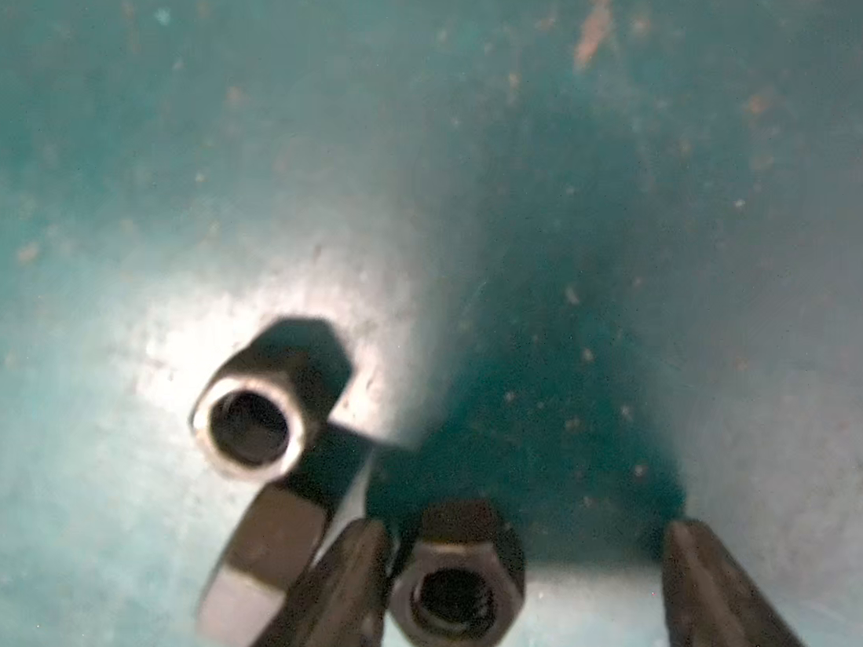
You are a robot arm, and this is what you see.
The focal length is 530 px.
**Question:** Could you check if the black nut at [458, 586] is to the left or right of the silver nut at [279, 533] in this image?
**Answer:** right

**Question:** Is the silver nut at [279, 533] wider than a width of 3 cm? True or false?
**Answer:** false

